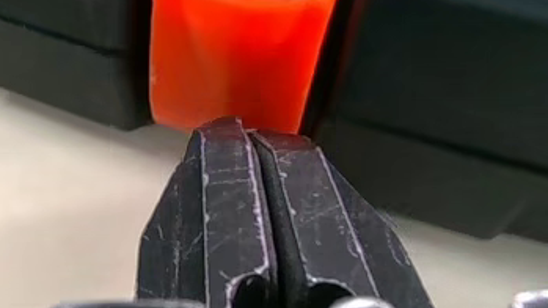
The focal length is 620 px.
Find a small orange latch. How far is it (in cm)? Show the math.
Position in the image: (236, 41)
Edge pixels: (153, 22), (316, 63)
Apparent size = √((316 − 153)² + (63 − 22)²) = 168 px
Real size ≈ 2.6 cm
Distance = focal length × real size ÷ apparent size = 620 × 2.6 ÷ 168 = 9.6 cm
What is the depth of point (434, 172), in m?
0.107
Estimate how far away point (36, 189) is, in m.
0.124
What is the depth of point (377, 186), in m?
0.113
